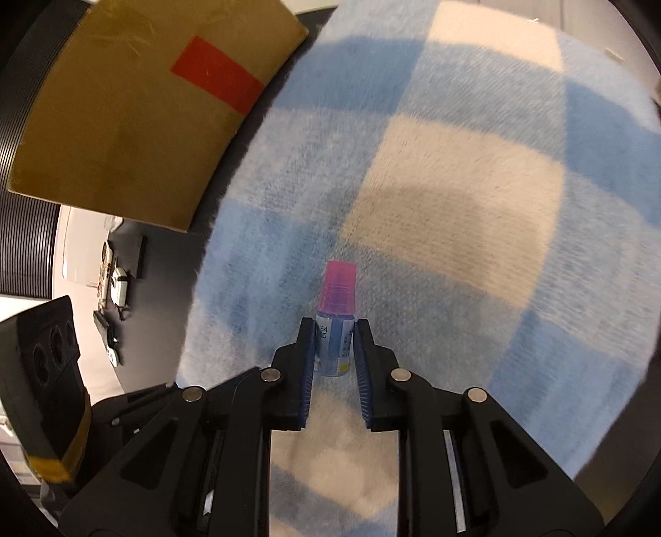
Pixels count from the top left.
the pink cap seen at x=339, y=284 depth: 117 millimeters
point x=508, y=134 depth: 120 millimeters
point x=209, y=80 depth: 173 millimeters
